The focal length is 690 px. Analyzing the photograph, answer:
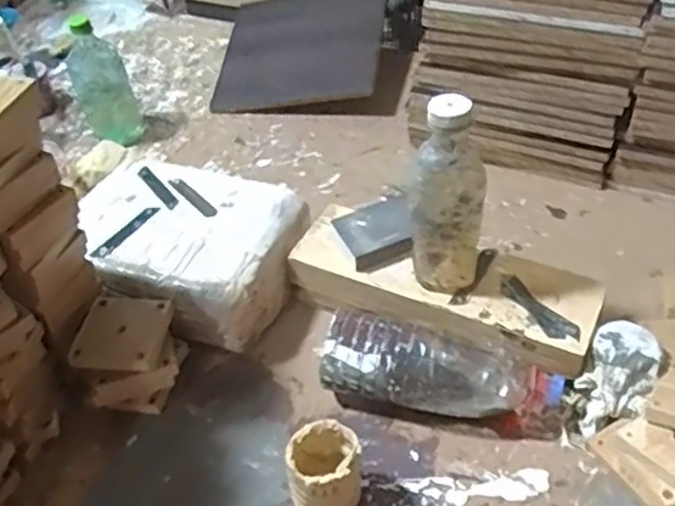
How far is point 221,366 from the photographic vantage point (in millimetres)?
773

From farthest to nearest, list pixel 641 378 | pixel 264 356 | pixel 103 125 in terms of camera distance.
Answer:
pixel 103 125, pixel 264 356, pixel 641 378

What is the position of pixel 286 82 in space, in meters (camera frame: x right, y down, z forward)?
(-0.083, -0.278, 1.124)

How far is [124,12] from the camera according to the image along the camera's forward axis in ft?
4.524

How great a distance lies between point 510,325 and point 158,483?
383 mm

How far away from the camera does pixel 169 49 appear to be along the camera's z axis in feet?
4.251

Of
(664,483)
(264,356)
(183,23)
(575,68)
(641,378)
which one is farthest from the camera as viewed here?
(183,23)

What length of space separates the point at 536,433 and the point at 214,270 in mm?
375

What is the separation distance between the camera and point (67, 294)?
706mm

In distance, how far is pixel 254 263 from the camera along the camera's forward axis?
30.17 inches

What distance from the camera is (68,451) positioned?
696 millimetres

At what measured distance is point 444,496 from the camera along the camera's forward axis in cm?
65.1

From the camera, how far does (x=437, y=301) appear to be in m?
0.740

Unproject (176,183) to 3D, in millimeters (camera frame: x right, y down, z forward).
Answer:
(-200, -87, 860)

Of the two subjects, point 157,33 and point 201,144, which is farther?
point 157,33

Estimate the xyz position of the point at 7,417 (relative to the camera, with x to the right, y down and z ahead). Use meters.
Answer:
(-0.302, 0.151, 0.634)

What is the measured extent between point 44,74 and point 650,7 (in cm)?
92.6

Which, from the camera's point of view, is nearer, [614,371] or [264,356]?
[614,371]

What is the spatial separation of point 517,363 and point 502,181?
35.7 centimetres

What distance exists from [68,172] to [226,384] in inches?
14.00

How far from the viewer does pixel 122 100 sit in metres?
1.065

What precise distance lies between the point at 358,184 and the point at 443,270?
316 millimetres

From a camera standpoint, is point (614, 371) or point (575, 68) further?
point (575, 68)
